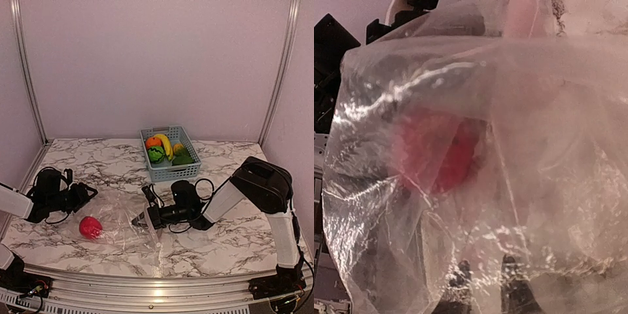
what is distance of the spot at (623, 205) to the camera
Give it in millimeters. 73 mm
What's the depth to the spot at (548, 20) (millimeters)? 143 mm
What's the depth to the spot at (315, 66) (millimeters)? 198 mm
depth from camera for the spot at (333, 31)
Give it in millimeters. 186 mm
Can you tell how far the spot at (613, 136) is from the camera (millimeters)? 84 mm
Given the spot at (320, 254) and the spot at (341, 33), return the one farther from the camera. The spot at (320, 254)
